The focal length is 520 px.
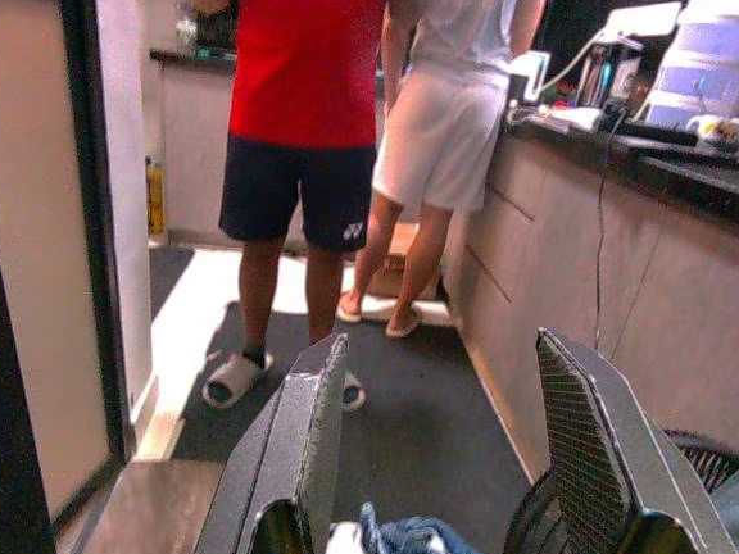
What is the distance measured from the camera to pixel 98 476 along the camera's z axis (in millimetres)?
1041

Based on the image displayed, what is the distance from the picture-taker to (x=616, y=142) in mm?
1009

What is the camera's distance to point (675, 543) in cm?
6.4

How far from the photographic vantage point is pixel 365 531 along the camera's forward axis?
0.413 m

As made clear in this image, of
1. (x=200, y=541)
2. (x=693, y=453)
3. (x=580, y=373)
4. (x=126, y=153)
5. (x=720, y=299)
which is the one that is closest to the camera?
(x=200, y=541)

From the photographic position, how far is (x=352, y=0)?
105.3cm

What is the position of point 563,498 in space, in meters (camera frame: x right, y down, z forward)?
(0.033, 0.038, 0.088)

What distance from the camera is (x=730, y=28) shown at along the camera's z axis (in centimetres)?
124.1

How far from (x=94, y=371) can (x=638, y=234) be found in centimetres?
104.3

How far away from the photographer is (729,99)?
1303 mm

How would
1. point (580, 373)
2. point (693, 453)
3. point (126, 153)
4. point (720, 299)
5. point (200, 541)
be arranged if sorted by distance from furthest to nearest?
point (126, 153) → point (720, 299) → point (693, 453) → point (580, 373) → point (200, 541)

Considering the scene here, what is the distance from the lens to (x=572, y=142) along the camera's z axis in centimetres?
118.1

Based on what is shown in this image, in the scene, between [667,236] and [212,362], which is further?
[212,362]

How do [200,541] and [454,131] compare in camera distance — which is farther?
[454,131]

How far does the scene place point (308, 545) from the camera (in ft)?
0.225

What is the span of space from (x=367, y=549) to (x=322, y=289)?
100.8 centimetres

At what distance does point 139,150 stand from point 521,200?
3.167 feet

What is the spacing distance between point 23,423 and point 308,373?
26.5cm

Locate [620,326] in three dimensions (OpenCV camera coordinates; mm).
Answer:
(476, 95, 981)

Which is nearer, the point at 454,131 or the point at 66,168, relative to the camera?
the point at 66,168

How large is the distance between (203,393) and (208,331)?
34.5cm

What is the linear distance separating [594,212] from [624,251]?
0.139 meters

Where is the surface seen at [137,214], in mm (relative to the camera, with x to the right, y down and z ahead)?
(-474, -126, 1073)
